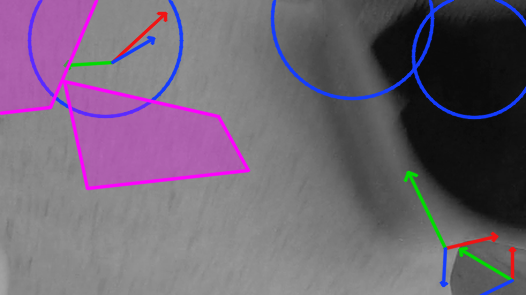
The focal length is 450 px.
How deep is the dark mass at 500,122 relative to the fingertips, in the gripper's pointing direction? About 0.175 m
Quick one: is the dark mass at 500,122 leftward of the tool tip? No
